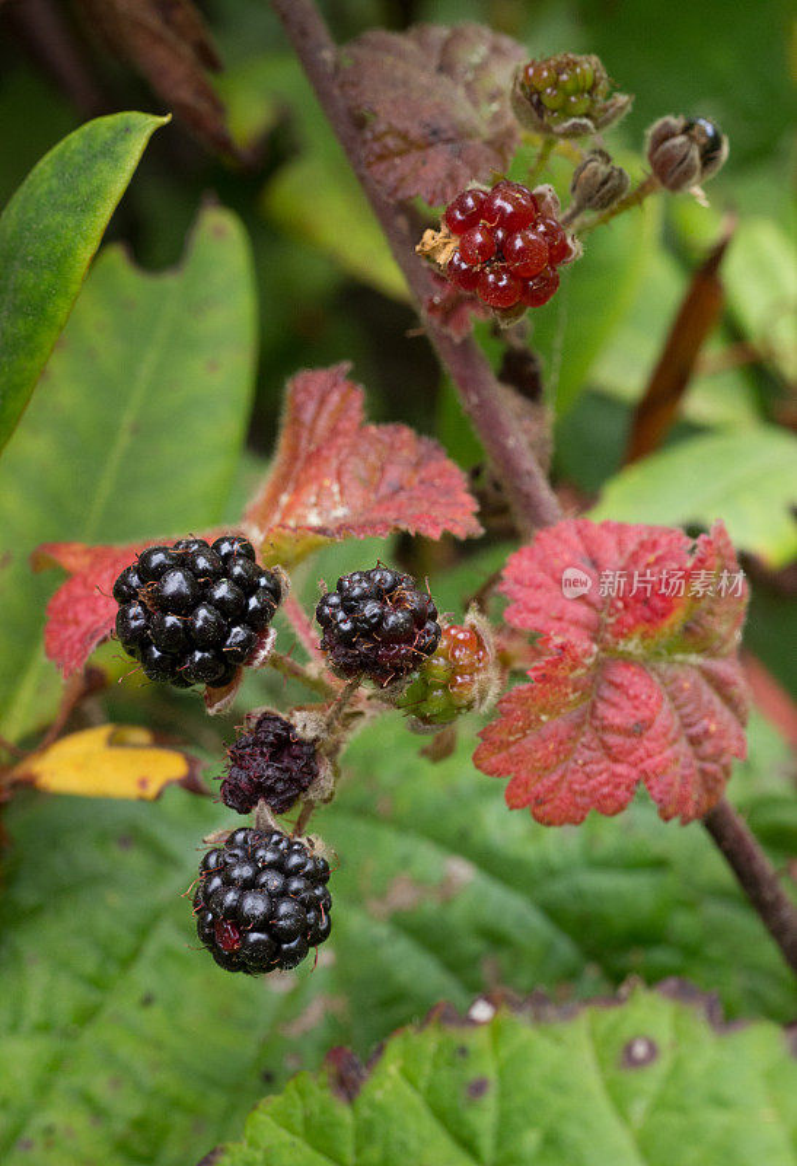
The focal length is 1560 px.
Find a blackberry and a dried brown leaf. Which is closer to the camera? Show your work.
Blackberry: at (194, 609), depth ≈ 16.0 cm
Dried brown leaf: at (433, 107), depth ≈ 19.0 cm
Compare the depths: 16.0 < 19.0
Answer: blackberry
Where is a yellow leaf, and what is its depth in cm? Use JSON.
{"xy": [108, 764], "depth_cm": 19.2}
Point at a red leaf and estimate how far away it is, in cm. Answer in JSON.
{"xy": [621, 671], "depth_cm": 17.9}
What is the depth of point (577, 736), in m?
0.176
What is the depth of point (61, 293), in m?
0.177
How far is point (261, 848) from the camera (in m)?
0.160
